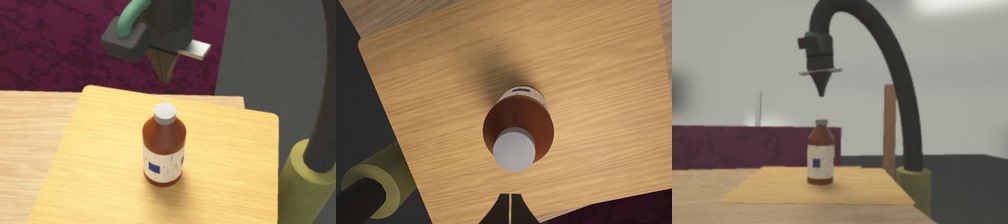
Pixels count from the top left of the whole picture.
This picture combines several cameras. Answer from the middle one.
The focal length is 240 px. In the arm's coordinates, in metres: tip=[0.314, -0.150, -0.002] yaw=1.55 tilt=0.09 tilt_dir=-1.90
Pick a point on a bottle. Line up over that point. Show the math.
Bottle: at (519, 120)
Spot straight below the gripper: (517, 157)
Gap right in the picture ~ 0.000 m
Gap up in the picture ~ 0.021 m
Picture right, in the arm's axes = (cos(yaw), sin(yaw)) = (cos(1.55), sin(1.55)) = (0.021, 1.000)
Picture up, in the arm's axes = (-sin(yaw), cos(yaw)) = (-1.000, 0.021)
Move = gap right * picture right + gap up * picture up = 0.000 * (0.021, 1.000) + 0.021 * (-1.000, 0.021) = (-0.021, 0.000) m
Target = tip + move = (0.314, -0.150) + (-0.021, 0.000) = (0.293, -0.150) m
Distance to move = sqrt((-0.021)**2 + 0.000**2) = 0.021 m
Lined up before moving (within 0.02 m)? 0.021 >= 0.02, so no
